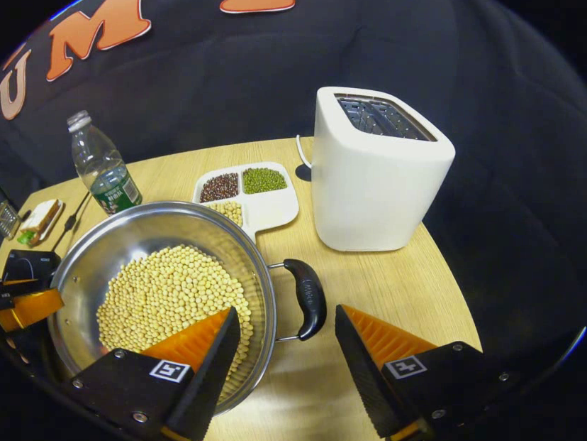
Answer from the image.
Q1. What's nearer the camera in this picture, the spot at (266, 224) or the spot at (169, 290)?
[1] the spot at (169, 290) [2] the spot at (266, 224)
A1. [1] the spot at (169, 290)

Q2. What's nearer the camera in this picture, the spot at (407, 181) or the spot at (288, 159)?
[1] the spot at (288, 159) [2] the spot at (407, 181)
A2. [2] the spot at (407, 181)

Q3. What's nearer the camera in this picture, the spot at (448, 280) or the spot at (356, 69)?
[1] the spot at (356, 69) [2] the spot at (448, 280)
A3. [2] the spot at (448, 280)

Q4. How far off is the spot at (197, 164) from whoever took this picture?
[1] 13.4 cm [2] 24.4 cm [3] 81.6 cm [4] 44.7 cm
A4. [4] 44.7 cm

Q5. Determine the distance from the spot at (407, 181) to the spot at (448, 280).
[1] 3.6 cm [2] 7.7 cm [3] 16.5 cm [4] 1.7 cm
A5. [3] 16.5 cm

